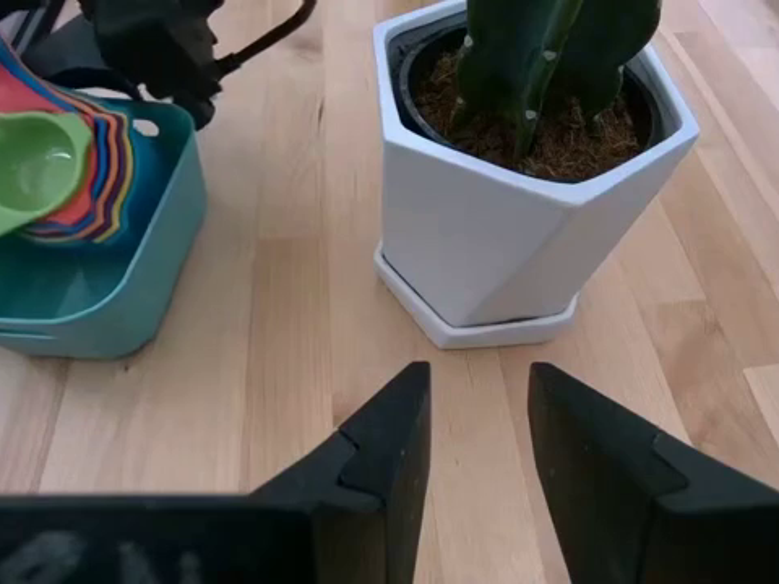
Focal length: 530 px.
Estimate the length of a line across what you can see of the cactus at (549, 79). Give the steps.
Actual span: about 6.4 cm
Endpoints: (458, 79), (622, 79)
Span in pixels = 622 - 458 = 164 px
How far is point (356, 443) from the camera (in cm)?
6.8
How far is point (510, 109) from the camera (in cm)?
21.2
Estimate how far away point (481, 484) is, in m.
0.26
